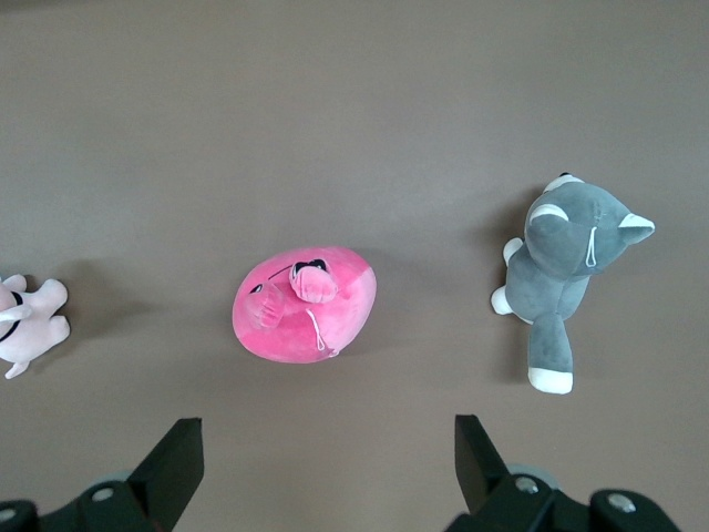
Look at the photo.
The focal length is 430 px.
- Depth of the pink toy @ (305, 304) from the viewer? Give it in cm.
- ~46.9 cm
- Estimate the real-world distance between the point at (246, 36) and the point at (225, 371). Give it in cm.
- ~49.0 cm
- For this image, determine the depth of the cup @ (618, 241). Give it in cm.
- No cup visible
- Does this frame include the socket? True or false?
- False
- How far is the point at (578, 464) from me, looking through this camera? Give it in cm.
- ~65.0 cm
